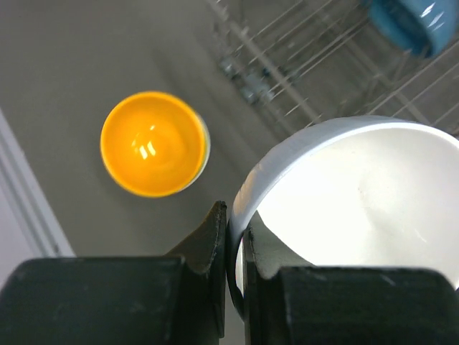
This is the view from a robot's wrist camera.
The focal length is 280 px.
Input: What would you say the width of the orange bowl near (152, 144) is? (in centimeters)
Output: 11.3 cm
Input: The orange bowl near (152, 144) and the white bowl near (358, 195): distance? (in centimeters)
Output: 24.0 cm
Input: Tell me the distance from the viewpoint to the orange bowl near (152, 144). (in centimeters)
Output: 32.7 cm
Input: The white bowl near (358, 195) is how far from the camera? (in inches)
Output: 6.4 in
